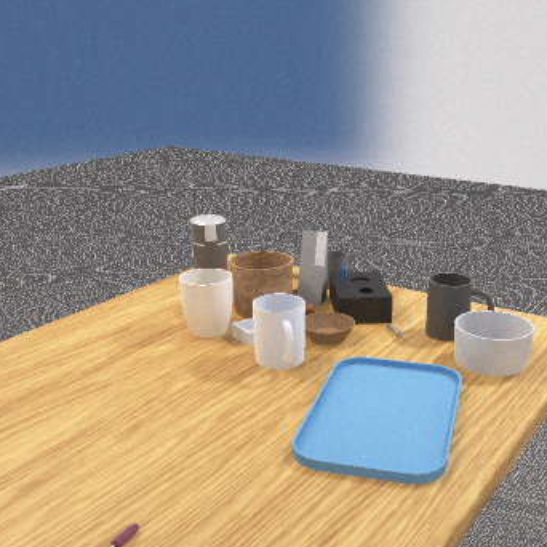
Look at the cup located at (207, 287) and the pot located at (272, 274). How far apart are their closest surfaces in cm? 2.9
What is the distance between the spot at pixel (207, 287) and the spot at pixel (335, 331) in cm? 21.5
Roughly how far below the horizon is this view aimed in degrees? 18
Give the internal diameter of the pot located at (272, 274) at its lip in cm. 10.1
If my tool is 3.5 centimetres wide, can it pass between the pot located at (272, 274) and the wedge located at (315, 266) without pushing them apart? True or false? false
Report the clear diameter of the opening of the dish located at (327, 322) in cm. 8.4
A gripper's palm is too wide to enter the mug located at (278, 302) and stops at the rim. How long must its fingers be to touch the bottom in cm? 8.3
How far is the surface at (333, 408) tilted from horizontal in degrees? 0
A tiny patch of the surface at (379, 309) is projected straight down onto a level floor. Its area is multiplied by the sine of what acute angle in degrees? 0
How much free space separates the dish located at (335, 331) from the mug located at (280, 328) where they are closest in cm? 2.6
